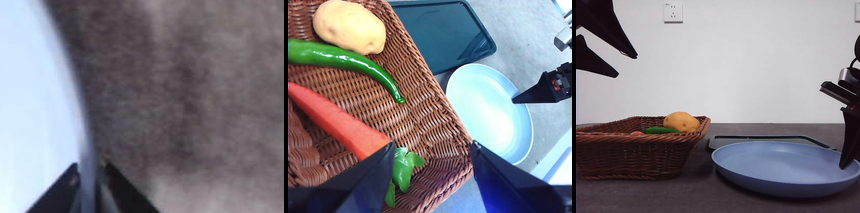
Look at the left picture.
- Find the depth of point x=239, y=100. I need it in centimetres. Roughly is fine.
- The camera is 12cm from point x=239, y=100.
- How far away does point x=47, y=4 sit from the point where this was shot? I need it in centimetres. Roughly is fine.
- 14cm.
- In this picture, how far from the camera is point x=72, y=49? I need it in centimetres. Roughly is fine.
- Looks like 14cm.
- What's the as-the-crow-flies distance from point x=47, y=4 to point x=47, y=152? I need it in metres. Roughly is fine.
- Just about 0.05m.
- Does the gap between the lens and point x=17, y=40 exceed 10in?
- No
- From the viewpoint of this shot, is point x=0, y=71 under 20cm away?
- Yes
